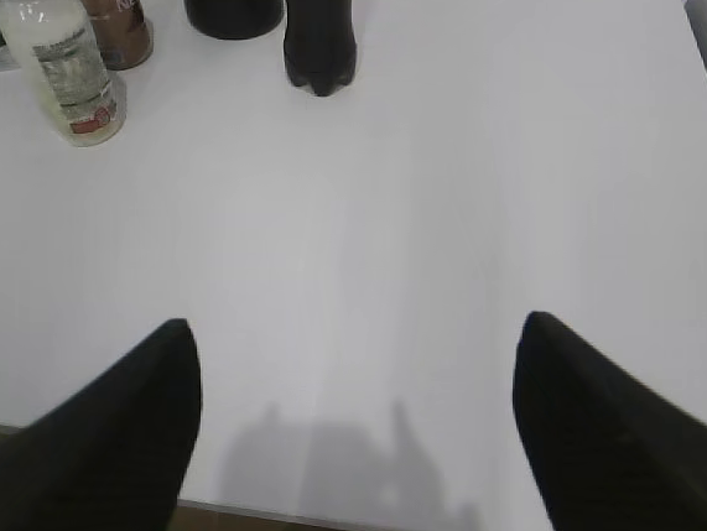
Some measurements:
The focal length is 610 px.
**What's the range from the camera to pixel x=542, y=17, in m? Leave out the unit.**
0.547

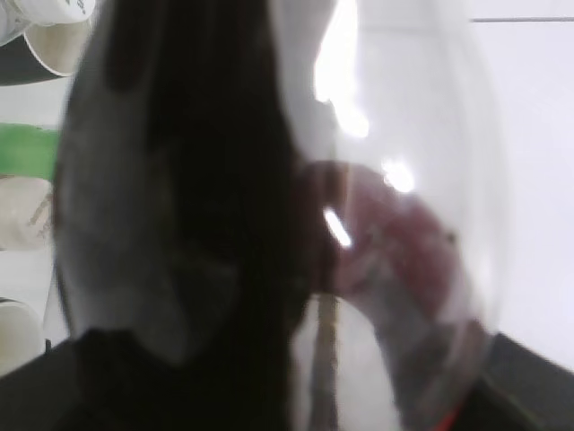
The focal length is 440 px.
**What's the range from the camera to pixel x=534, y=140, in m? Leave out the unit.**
0.508

